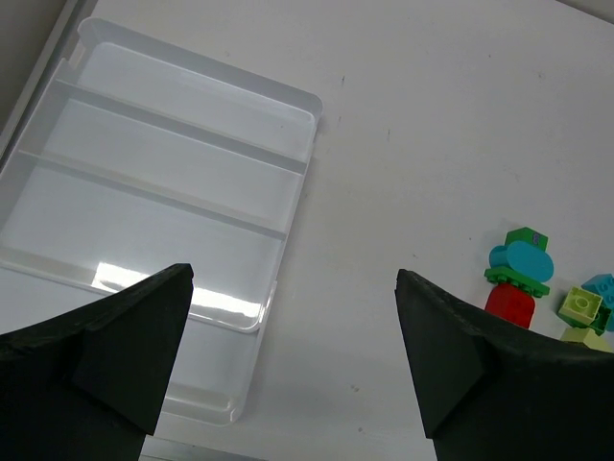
At what distance from the camera does the spot at (64, 311) appear in millimeters? Answer: 348 millimetres
At what distance from the camera does the spot at (241, 169) appear in millimeters? Answer: 412 millimetres
At what distance from the camera does the spot at (3, 241) appear in millimeters? Answer: 348 millimetres
At what distance from the camera does the spot at (189, 51) appear in millimeters? Answer: 407 millimetres
At what distance from the camera does the spot at (84, 407) appear in millimeters? Answer: 80 millimetres
